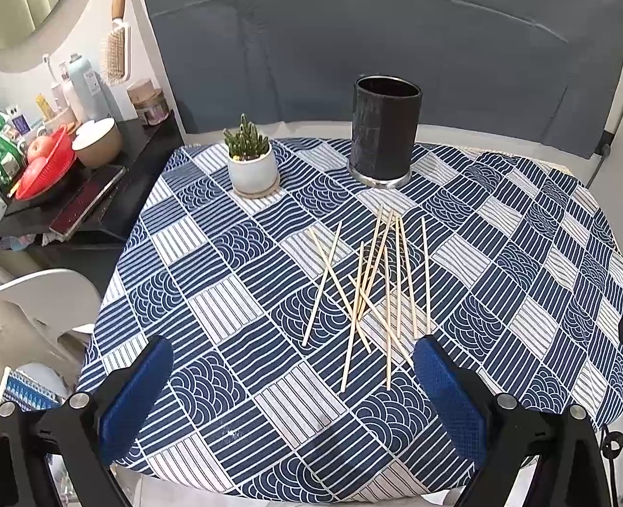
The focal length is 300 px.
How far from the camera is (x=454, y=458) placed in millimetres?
237

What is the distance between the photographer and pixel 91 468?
39 millimetres

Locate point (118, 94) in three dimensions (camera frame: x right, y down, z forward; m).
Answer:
(-0.448, -0.380, 0.522)

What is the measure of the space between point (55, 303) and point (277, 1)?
75.7cm

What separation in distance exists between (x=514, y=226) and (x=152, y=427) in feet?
2.01

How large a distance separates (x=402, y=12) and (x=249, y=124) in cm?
36.9

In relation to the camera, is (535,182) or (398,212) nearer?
(398,212)

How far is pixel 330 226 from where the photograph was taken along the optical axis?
1.438 ft

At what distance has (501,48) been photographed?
41.9cm

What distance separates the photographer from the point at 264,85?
54.5cm

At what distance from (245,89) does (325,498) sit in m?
0.69

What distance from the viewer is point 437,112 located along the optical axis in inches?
22.68

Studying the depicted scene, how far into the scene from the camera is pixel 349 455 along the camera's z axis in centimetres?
25.1

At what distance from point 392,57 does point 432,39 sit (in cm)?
9.6

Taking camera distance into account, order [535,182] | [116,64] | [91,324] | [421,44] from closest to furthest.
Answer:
[116,64] → [421,44] → [535,182] → [91,324]

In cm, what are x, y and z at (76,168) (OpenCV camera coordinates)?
(-47.0, -17.3, 44.4)

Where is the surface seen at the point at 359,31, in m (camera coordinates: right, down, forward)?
(0.098, -0.417, 0.444)

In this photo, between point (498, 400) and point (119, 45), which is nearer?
point (498, 400)

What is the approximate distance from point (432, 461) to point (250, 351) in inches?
9.54

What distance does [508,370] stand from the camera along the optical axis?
0.29m

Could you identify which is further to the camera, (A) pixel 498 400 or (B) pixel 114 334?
(B) pixel 114 334

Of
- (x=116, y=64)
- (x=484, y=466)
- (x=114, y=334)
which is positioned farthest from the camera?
(x=116, y=64)

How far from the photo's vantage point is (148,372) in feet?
0.28
